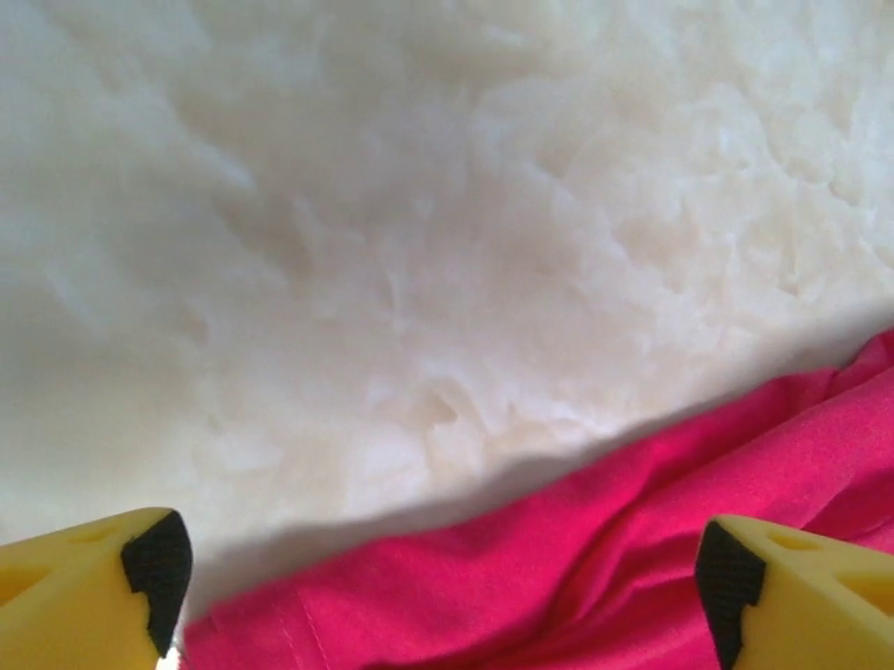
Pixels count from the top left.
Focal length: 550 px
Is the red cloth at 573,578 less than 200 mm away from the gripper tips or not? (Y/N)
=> Y
